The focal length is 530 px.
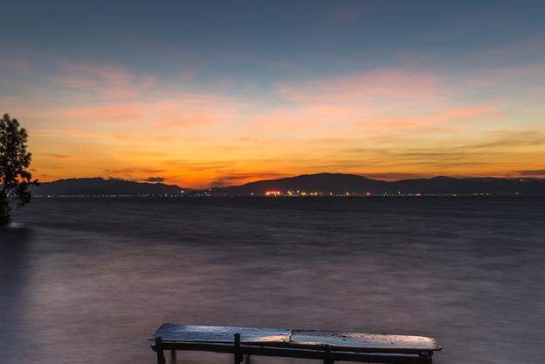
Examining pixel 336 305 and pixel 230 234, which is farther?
pixel 230 234

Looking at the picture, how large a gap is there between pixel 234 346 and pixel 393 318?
37.4ft

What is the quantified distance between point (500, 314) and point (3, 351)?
2051cm

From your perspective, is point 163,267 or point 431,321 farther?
point 163,267

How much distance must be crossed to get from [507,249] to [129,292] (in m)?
40.6

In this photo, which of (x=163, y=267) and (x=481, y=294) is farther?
(x=163, y=267)

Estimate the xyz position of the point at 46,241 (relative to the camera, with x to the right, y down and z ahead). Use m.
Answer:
(-25.10, 6.68, 59.02)

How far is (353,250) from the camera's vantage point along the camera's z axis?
53055mm

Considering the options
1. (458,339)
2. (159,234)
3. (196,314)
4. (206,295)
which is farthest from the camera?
(159,234)

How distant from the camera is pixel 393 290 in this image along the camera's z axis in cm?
3098

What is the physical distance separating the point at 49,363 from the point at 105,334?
357cm

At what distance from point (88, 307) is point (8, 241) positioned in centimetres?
3728

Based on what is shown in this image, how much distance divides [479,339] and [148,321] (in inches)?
520

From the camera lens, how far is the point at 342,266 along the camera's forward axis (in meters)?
41.2

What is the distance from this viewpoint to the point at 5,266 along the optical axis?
127 ft

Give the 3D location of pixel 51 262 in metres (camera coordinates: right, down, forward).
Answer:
(-17.38, 6.29, 41.66)

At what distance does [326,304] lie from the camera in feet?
86.8

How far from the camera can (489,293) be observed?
2997 cm

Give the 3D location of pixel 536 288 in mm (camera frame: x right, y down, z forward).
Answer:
(15845, 6379, 31779)

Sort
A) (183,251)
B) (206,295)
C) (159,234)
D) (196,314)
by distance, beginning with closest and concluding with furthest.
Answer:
(196,314) → (206,295) → (183,251) → (159,234)

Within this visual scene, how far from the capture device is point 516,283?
33451mm

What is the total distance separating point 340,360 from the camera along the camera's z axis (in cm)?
1414

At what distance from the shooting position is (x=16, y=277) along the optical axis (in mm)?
33816
